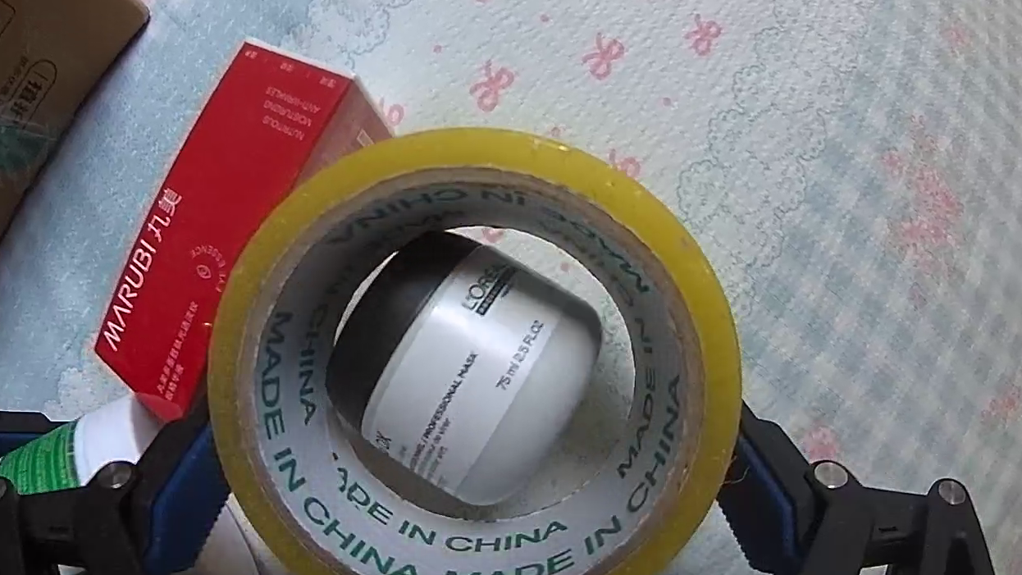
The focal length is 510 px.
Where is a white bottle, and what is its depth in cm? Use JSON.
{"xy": [461, 367], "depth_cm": 8.9}
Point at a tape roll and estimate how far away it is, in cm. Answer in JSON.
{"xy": [411, 570], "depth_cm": 7.7}
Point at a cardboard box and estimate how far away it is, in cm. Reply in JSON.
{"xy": [279, 118], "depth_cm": 11.2}
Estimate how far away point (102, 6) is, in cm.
14.3
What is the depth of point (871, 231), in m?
0.134
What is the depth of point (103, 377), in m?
0.157
